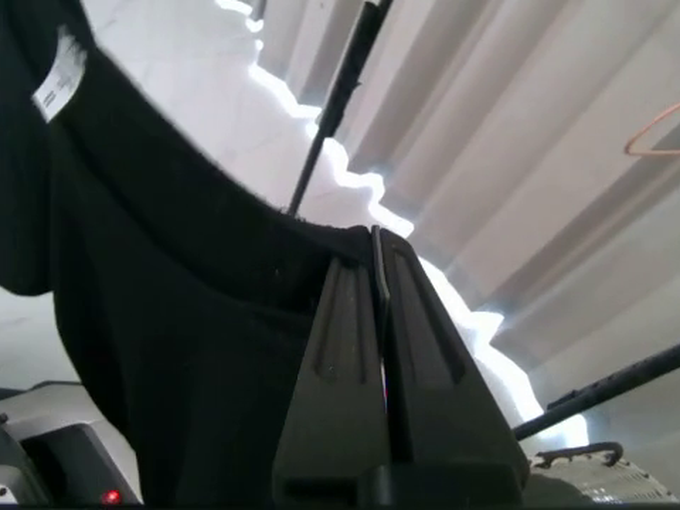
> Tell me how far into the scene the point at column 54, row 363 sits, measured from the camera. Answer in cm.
93.3 centimeters
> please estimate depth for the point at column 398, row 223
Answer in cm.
153.8 centimeters
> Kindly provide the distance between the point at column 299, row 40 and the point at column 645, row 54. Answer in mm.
1163 millimeters
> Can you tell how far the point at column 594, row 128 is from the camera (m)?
0.991 meters
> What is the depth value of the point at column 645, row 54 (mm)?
881 millimeters
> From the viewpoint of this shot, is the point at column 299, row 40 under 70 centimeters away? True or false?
false
